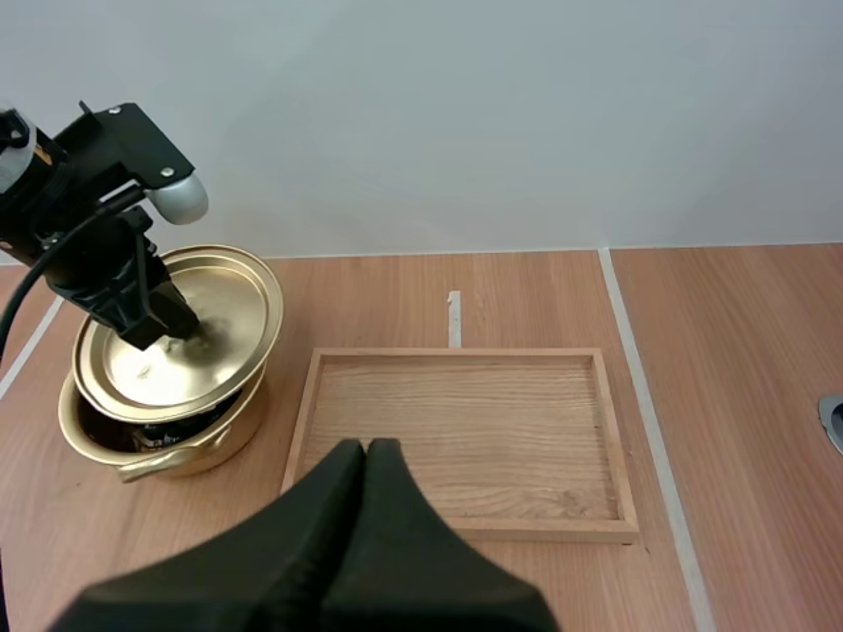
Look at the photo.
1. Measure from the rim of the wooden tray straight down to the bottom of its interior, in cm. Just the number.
1.6
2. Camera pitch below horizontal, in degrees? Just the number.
50
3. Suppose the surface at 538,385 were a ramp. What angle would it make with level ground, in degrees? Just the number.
0
